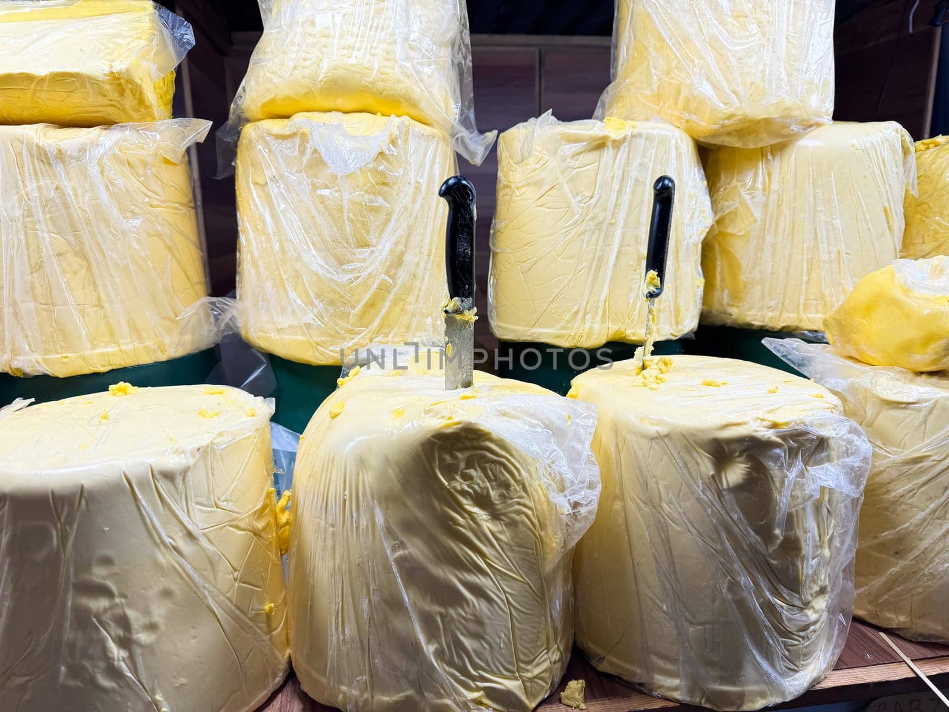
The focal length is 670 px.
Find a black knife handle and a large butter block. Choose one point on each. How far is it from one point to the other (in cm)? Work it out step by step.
Black knife handle: at (459, 237), depth ~ 59.5 cm
Large butter block: at (341, 235), depth ~ 89.9 cm
Difference across the image ~ 17.3 cm
Depth difference = 89.9 - 59.5 = 30.4 cm
Straight-line distance = sqrt(difference across the image**2 + depth difference**2) = sqrt(17.3**2 + 30.4**2) = 35.0 cm
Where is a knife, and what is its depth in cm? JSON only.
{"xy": [459, 282], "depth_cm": 60.0}
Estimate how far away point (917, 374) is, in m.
0.759
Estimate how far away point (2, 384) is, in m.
0.882
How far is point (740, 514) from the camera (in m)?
0.598
